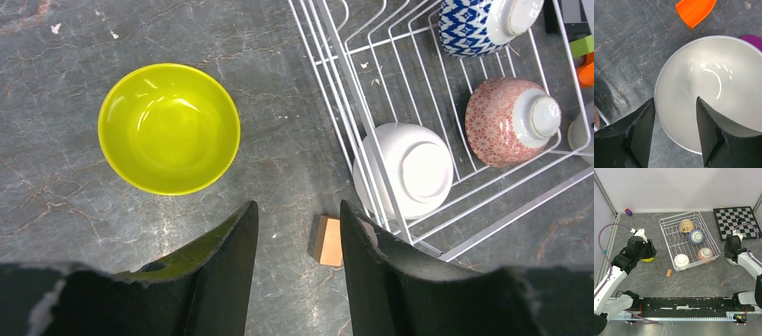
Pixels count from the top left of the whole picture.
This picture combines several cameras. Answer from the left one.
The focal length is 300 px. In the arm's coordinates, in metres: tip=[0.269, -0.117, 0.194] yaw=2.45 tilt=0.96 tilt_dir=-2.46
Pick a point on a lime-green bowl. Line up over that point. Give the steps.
Lime-green bowl: pixel (169, 128)
Spot straight below the gripper: (254, 194)
Gap right in the picture ≈ -0.085 m
Gap up in the picture ≈ 0.066 m
Picture right, in the arm's axes = (cos(yaw), sin(yaw)) = (cos(2.45), sin(2.45)) = (-0.770, 0.638)
Picture up, in the arm's axes = (-sin(yaw), cos(yaw)) = (-0.638, -0.770)
Move = gap right × picture right + gap up × picture up = -0.085 × (-0.770, 0.638) + 0.066 × (-0.638, -0.770) = (0.023, -0.105) m
Goal = tip + move = (0.269, -0.117) + (0.023, -0.105) = (0.292, -0.222) m
Distance to move = √(0.023² + (-0.105)²) = 0.107 m
Lined up before the move (within 0.02 m)? 0.107 ≥ 0.02, so no
